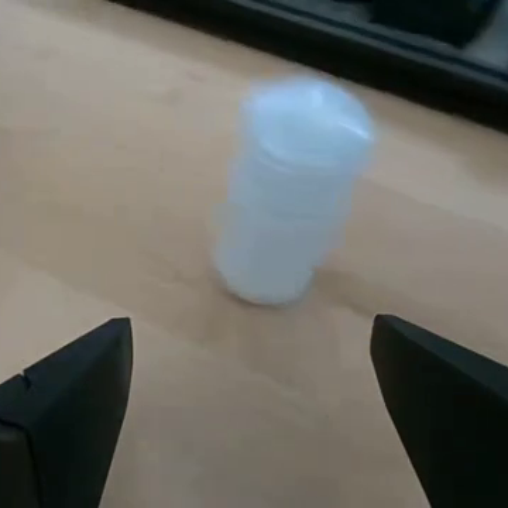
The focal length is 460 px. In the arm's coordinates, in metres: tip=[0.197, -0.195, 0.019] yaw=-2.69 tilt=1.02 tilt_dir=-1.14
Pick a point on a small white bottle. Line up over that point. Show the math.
Small white bottle: at (299, 164)
Going straight down, the gripper lands at: (239, 382)
Offset right in the picture: about 0.010 m
Offset up in the picture: about 0.030 m
Picture right, in the arm's axes = (cos(yaw), sin(yaw)) = (cos(-2.69), sin(-2.69)) = (-0.900, -0.436)
Picture up, in the arm's axes = (-sin(yaw), cos(yaw)) = (0.436, -0.900)
Move = offset right * picture right + offset up * picture up = 0.010 * (-0.900, -0.436) + 0.030 * (0.436, -0.900) = (0.004, -0.031) m
Target = tip + move = (0.197, -0.195) + (0.004, -0.031) = (0.201, -0.226) m
Distance to move = sqrt(0.004^2 + (-0.031)^2) = 0.031 m
Lined up to begin with (within 0.02 m)? 0.031 >= 0.02, so no
